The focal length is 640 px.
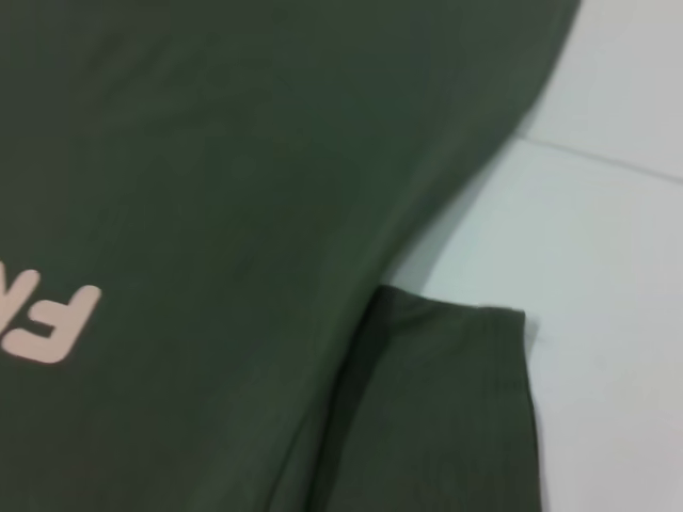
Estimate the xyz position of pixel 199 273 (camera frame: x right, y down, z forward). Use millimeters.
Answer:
(-81, 8, 353)

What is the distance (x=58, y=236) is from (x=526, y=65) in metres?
0.324

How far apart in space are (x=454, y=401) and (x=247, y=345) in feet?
0.351

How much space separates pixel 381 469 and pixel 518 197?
0.181 meters

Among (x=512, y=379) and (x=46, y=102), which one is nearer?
(x=512, y=379)

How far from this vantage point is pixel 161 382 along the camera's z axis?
31.9cm

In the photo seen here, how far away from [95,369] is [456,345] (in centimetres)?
18.0

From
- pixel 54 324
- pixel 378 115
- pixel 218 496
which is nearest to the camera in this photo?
pixel 218 496

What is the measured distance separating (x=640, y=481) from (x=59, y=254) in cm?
31.5

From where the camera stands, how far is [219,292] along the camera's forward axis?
1.138ft

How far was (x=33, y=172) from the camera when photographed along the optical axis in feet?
1.297

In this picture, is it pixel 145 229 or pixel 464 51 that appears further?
pixel 464 51

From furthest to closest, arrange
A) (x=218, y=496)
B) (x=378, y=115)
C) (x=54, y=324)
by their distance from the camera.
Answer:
(x=378, y=115)
(x=54, y=324)
(x=218, y=496)

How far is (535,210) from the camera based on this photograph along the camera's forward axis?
37.7 cm

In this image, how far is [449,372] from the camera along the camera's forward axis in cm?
31.7

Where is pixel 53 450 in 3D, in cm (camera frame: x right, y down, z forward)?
(-13.6, 8.9, 30.2)

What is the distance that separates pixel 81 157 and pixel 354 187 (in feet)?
0.559

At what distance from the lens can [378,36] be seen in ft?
1.547

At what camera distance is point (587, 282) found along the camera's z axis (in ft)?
1.142

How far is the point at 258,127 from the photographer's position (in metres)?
0.418

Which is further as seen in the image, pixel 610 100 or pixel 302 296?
pixel 610 100

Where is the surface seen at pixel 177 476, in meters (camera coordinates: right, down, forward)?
(-0.077, 0.098, 0.294)

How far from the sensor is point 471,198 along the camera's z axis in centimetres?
38.3
